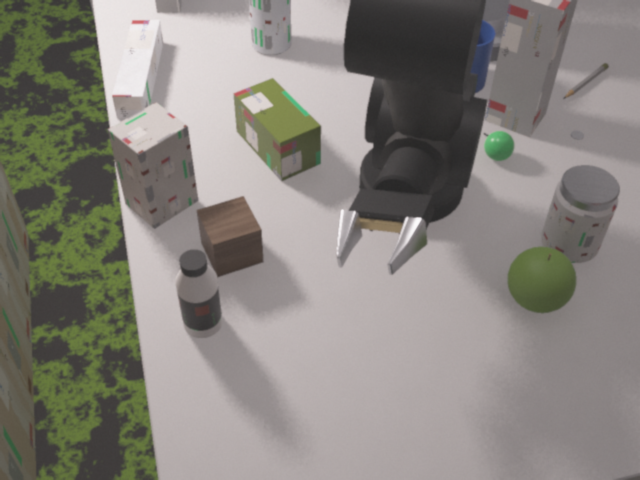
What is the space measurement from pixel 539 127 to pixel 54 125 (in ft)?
4.91

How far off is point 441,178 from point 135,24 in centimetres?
63.0

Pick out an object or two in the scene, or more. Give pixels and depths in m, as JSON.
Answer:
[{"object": "box", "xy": [154, 164], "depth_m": 1.015}, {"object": "jar", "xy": [581, 212], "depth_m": 0.986}]

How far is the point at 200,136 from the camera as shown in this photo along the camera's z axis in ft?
3.97

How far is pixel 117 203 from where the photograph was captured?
2.08m

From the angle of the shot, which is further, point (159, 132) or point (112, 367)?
point (112, 367)

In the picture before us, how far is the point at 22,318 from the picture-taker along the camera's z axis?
1743 millimetres

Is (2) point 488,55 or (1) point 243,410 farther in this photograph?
(2) point 488,55

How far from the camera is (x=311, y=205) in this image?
1119 millimetres

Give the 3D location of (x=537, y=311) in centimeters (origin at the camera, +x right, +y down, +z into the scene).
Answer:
(25.9, 8.5, 97.6)

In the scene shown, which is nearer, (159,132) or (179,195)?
(159,132)

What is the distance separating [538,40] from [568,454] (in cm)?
54.6

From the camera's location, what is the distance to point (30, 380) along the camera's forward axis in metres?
1.71

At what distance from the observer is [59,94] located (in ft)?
7.75

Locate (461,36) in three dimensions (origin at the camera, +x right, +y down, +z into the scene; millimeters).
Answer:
(130, -187, 753)

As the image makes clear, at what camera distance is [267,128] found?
43.79 inches

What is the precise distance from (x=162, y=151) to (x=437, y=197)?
1.183 feet

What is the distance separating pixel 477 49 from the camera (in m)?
1.22
